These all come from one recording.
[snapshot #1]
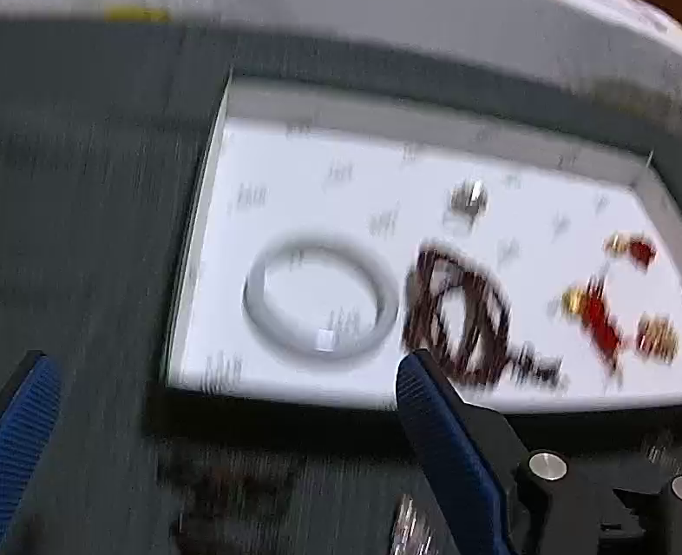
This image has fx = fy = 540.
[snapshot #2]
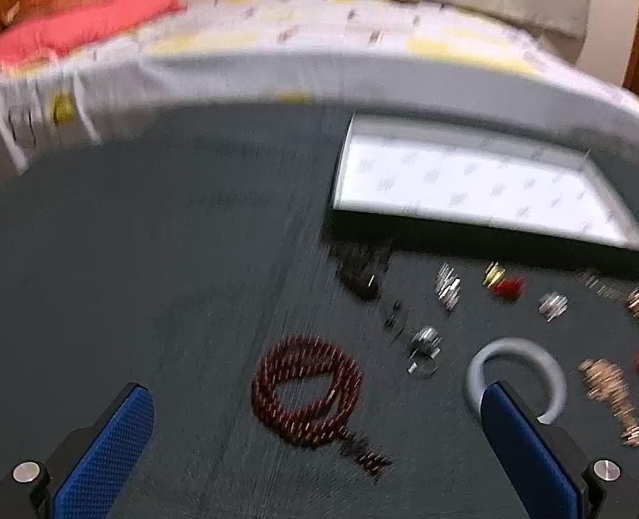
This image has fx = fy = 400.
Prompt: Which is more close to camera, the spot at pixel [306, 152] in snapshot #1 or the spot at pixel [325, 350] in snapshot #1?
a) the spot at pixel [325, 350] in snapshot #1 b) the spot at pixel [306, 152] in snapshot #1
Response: a

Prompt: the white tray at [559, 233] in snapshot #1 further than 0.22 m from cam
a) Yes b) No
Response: a

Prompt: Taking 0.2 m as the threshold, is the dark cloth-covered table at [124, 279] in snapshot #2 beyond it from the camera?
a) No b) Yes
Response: b

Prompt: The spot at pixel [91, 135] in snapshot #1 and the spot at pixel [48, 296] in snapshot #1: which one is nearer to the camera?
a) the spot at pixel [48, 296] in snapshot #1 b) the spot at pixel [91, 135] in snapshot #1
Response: a

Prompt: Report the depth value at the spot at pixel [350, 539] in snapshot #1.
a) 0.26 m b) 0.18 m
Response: b

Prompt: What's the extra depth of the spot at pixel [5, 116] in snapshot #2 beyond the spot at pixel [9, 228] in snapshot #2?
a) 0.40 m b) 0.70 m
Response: a

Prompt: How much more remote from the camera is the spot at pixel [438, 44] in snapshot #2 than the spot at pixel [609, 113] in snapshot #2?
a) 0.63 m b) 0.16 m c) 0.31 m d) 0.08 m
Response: b

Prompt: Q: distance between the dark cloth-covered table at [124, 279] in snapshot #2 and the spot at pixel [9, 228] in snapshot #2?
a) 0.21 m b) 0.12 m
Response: a

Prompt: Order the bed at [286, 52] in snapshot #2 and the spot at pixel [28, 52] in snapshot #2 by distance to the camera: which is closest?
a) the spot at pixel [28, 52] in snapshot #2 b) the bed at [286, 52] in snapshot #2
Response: b

